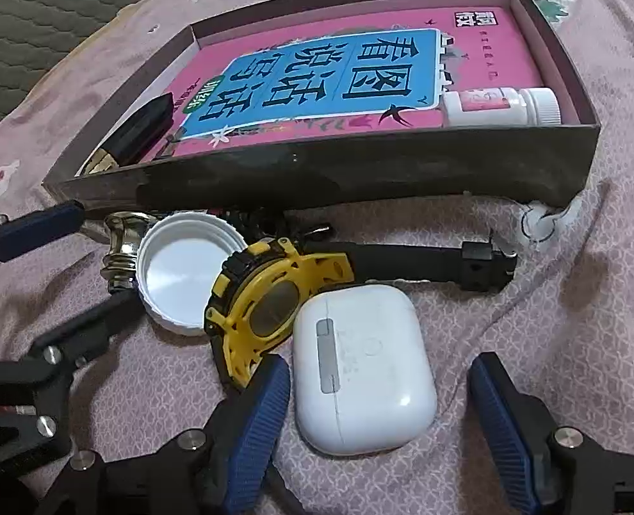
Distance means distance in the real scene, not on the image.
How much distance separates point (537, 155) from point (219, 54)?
300 mm

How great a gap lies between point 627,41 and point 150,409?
0.382m

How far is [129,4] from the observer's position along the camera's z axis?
702mm

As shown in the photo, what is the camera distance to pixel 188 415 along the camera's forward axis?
0.130 m

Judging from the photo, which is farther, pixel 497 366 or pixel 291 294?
pixel 291 294

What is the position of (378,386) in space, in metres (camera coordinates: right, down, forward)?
(0.017, 0.038, 0.110)

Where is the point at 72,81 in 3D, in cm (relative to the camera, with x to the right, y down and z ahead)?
(-34.4, -23.3, 42.0)

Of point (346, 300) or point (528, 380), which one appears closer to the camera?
point (528, 380)

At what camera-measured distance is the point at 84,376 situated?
155 mm

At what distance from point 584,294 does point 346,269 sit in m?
0.083

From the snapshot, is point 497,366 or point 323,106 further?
point 323,106

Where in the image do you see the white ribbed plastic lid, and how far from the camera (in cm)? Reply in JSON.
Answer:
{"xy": [189, 270], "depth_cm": 15.4}

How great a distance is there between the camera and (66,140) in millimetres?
325

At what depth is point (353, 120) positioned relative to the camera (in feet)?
0.625

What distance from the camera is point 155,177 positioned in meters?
0.174

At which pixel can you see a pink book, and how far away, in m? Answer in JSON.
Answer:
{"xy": [362, 171], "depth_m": 0.146}

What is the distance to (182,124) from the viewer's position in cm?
24.8

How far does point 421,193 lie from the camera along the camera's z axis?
148 millimetres

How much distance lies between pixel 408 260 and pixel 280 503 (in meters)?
0.093
